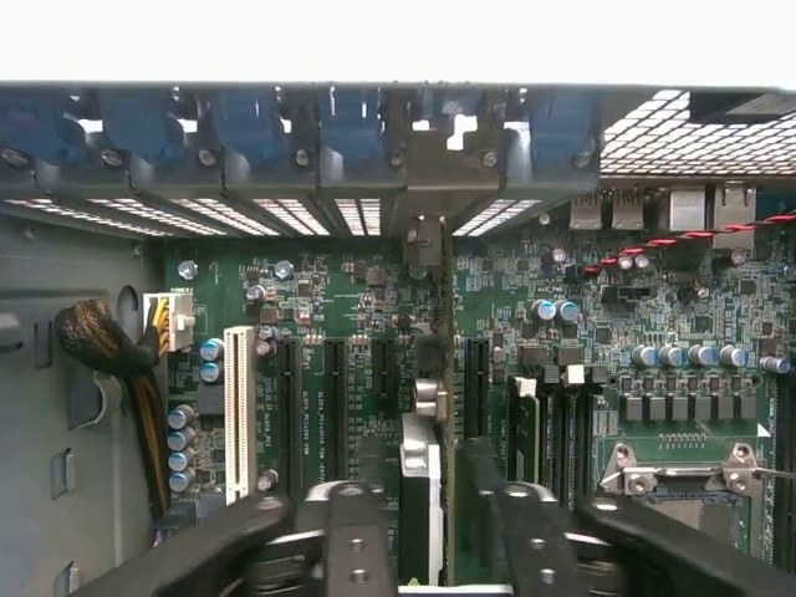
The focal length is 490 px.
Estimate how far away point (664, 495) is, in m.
0.218
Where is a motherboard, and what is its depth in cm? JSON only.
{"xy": [348, 299], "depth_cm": 21.5}
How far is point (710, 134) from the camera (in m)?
0.134
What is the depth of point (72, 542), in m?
0.161
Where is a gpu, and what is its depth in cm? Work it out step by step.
Pixel: (422, 479)
Edges: (399, 499), (440, 499)
Size in pixels = 440 - 399 = 41 px
Physical size ≈ 1.2 cm
Depth = focal length · physical size / size in pixels = 490 · 1.2 / 41 = 14.3 cm
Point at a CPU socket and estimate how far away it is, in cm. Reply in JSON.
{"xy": [685, 479], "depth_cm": 21.8}
